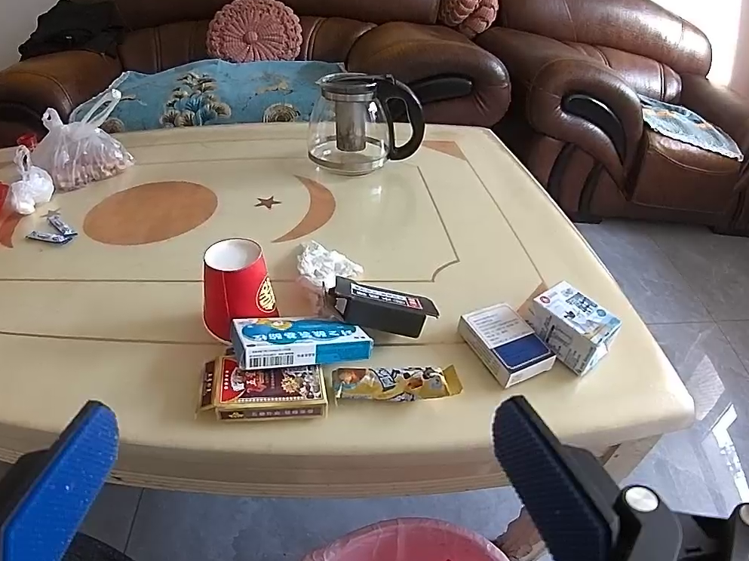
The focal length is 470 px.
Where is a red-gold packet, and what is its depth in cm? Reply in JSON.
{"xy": [266, 390], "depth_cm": 36.1}
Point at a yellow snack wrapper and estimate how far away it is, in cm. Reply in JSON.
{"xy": [394, 383], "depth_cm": 36.5}
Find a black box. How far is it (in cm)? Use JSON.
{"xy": [383, 308], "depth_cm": 41.0}
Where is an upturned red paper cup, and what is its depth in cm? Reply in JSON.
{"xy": [236, 289], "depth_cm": 39.6}
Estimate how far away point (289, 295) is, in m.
0.495
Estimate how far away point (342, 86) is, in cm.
66.4
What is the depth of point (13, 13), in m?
1.863
